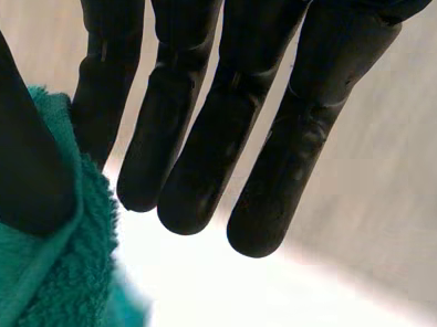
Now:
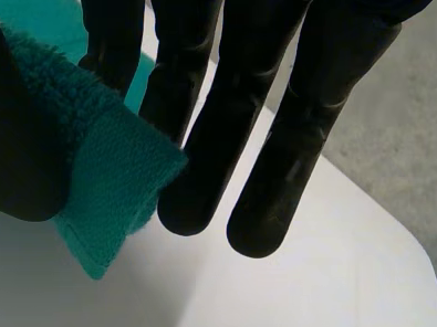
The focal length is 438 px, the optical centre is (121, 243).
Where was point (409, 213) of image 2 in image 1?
out of view
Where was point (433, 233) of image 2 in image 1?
out of view
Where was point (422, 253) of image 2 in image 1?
out of view
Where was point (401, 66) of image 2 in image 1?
out of view
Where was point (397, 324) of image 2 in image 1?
out of view
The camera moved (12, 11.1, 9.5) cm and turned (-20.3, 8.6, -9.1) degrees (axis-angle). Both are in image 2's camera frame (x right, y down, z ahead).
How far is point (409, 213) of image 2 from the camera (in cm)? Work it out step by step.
In image 1: out of view, so can't triangulate
Estimated depth ≈ 55.0 cm
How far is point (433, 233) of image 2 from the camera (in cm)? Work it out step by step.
In image 1: out of view, so can't triangulate
Estimated depth ≈ 54.9 cm
